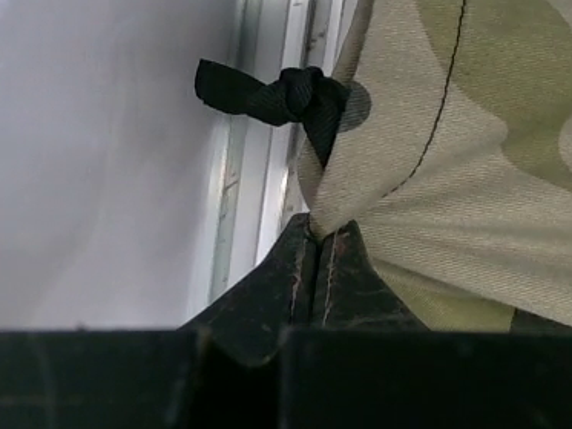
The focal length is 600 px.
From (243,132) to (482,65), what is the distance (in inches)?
5.34

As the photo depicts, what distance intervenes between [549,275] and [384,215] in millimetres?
57

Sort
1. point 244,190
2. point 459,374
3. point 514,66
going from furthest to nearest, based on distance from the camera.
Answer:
point 244,190, point 514,66, point 459,374

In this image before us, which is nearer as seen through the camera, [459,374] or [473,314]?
[459,374]

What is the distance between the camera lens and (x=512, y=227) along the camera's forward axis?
170 millimetres

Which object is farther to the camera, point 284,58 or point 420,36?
point 284,58

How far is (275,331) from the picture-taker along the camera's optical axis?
0.081m

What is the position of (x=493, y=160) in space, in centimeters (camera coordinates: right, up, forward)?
(5.9, 1.5, 16.6)

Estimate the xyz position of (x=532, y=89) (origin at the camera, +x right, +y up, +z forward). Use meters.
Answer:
(0.073, 0.037, 0.168)

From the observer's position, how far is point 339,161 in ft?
0.478

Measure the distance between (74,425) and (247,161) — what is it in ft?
0.816

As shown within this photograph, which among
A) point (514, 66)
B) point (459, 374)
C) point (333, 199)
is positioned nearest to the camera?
point (459, 374)

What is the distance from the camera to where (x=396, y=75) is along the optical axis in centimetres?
15.5

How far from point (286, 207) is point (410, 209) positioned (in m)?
0.126

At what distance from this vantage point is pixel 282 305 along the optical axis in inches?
3.61

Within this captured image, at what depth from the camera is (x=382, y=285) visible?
0.327 feet

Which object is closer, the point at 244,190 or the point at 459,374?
the point at 459,374

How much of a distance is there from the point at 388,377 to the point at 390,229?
128 mm

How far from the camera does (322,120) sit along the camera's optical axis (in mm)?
153

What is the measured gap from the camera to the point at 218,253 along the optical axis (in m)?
0.296

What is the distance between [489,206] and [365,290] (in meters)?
0.084

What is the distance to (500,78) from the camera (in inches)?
6.49

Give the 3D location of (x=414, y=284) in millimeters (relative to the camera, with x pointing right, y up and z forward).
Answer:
(36, -19, 168)
